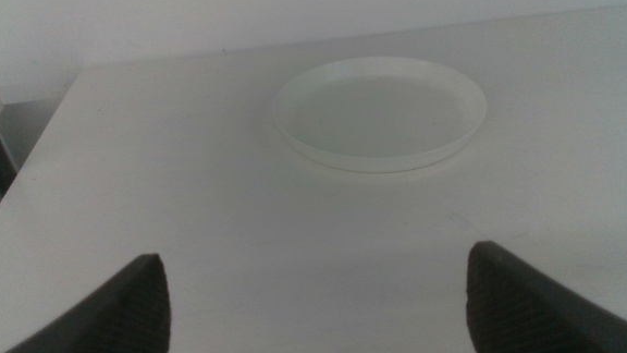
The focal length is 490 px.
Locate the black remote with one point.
no black remote in view
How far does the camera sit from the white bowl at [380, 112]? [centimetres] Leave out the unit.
45.4
